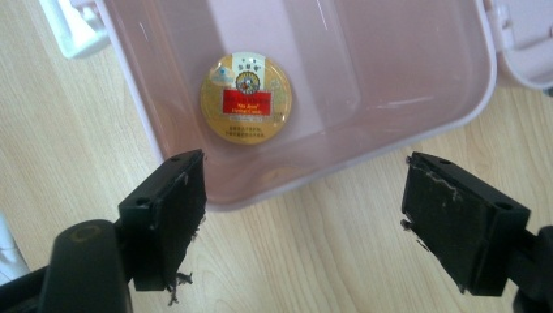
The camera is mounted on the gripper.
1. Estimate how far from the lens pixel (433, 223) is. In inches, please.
around 3.4 inches
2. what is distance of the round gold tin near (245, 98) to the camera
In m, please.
around 0.230 meters
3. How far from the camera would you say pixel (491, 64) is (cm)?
around 12.7 centimeters
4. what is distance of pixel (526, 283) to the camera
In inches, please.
around 2.5 inches
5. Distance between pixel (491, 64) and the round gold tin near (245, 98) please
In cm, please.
around 16.0 centimeters
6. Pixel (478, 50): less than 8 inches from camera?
yes
